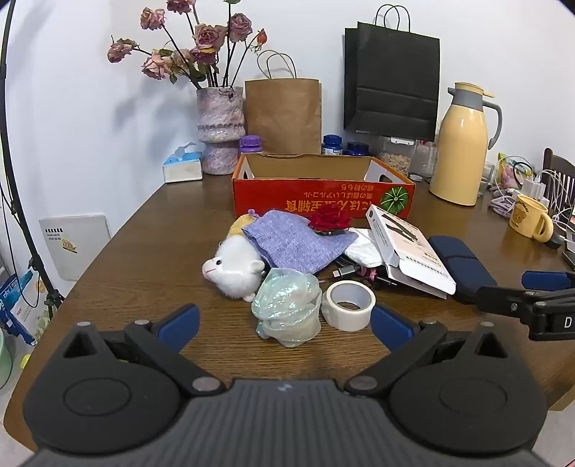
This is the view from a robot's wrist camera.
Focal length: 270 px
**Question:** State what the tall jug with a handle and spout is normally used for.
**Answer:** It is normally used for holding and pouring drinks.

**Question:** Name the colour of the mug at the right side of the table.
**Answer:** Pale yellow

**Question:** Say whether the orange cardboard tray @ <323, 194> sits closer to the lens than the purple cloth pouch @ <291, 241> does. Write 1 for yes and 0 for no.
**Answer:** 0

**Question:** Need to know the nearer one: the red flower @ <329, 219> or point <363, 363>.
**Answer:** point <363, 363>

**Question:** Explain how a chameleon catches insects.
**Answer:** A chameleon catches insects by shooting out its long, sticky tongue.

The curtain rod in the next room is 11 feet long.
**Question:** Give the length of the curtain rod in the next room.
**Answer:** 11 feet

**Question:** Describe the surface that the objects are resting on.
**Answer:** They are resting on a dark brown wooden table.

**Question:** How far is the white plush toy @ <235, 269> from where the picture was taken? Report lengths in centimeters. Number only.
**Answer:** 26.0

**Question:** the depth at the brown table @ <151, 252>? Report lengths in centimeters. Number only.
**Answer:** 35.6

